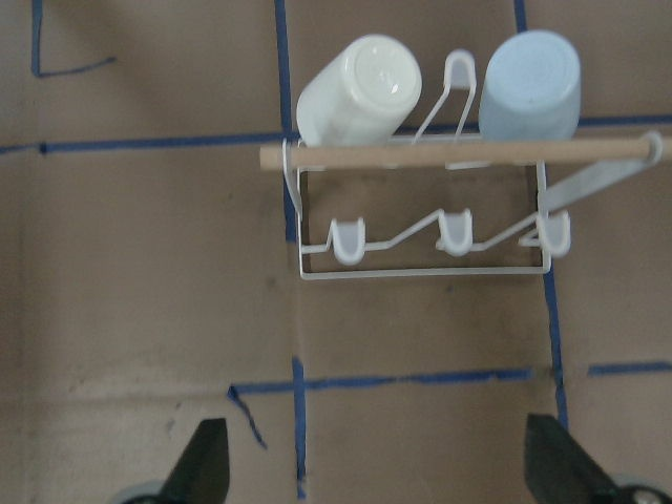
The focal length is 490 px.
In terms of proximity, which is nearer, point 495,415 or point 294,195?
point 294,195

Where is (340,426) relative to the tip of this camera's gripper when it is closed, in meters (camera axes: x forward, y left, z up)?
(0.284, 0.009, -0.101)

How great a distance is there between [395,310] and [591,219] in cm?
20.5

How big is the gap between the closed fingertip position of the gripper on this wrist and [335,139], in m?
0.230

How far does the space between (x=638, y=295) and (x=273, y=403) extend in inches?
13.92

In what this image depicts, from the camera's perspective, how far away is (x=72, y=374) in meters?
0.447

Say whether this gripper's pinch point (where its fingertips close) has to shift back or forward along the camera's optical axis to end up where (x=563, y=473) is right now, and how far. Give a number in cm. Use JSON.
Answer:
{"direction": "back", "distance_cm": 4.0}

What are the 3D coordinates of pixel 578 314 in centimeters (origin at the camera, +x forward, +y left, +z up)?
(45.3, -22.3, -5.8)

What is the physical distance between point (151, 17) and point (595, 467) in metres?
0.522

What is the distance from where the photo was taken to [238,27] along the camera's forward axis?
47.8 cm

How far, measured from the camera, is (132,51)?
0.476 meters

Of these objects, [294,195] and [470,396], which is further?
[470,396]

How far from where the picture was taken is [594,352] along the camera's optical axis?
0.450 meters

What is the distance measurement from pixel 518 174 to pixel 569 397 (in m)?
0.211

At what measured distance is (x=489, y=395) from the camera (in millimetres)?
447

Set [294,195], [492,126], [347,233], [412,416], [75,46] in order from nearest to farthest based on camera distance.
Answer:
[347,233] → [492,126] → [294,195] → [412,416] → [75,46]

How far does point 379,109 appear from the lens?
30.9 centimetres

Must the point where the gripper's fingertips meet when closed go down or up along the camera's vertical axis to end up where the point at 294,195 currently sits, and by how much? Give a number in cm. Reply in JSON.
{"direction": "up", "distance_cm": 10.1}

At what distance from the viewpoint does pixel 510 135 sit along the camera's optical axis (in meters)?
0.342

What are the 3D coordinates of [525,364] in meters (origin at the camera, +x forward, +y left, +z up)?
(0.449, -0.172, -0.104)

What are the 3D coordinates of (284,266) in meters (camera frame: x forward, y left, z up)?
(0.457, 0.051, -0.013)

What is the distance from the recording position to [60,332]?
17.73 inches

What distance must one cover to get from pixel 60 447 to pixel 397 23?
51.0 centimetres

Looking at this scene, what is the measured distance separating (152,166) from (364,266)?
223mm

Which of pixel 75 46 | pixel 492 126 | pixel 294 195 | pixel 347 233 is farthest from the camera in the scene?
pixel 75 46

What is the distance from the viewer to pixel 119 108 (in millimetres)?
470

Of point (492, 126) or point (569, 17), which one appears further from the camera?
point (569, 17)
